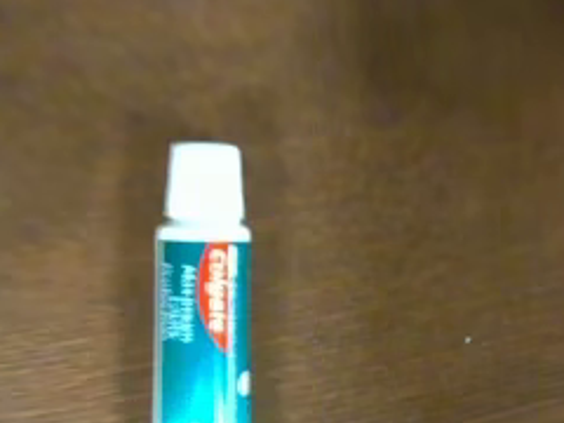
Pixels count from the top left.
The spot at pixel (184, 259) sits 17.7 cm from the camera.
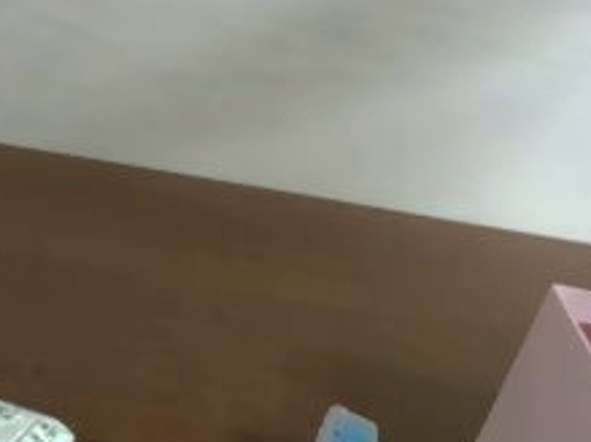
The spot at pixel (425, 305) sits 53.8 cm from the camera.
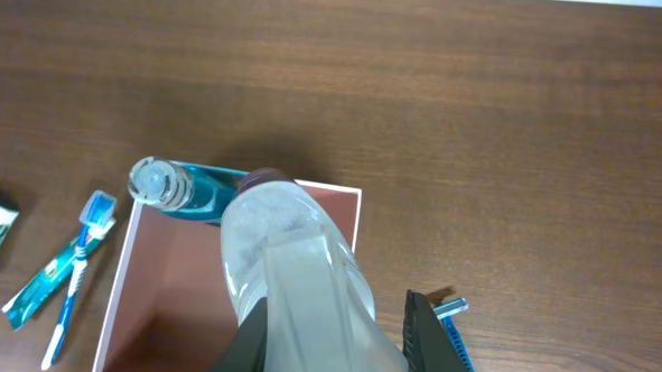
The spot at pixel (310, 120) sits 42.0 cm from the camera.
